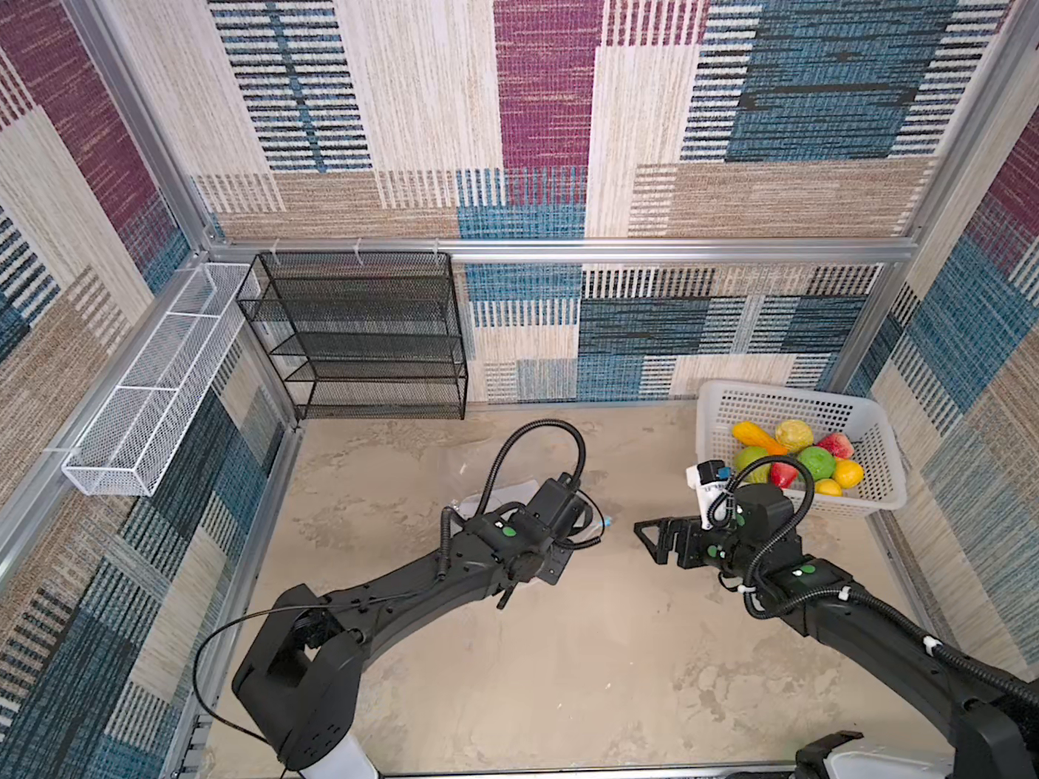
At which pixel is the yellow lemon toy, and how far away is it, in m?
(847, 473), 1.042 m
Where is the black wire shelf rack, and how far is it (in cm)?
(351, 335), 111.5 cm
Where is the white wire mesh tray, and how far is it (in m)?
(132, 442), 0.719 m
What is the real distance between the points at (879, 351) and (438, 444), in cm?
89.0
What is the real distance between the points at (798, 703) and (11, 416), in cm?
106.7
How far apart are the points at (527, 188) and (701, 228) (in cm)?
30.5
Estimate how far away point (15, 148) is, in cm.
61.0
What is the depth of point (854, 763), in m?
0.61
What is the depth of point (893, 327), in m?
1.04
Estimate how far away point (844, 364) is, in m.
1.17
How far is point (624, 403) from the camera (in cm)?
126.5
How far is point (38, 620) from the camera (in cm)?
63.7
